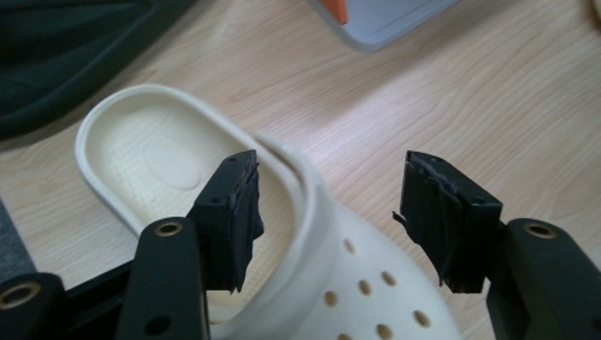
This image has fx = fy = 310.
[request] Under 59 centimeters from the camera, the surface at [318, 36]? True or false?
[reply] True.
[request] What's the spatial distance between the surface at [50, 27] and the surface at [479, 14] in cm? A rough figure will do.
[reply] 37
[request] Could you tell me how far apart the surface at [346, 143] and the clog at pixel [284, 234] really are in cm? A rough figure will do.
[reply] 9
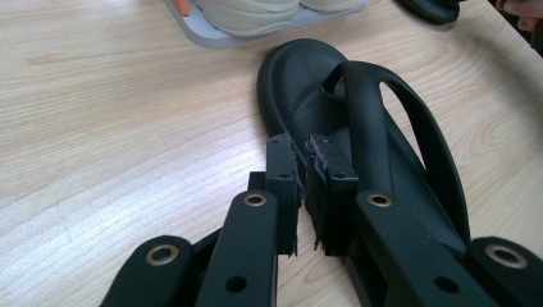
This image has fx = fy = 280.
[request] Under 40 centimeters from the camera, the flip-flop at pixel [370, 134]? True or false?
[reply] True.
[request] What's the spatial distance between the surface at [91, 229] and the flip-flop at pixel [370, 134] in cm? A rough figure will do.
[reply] 18
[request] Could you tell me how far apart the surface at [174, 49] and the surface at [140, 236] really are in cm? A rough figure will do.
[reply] 15
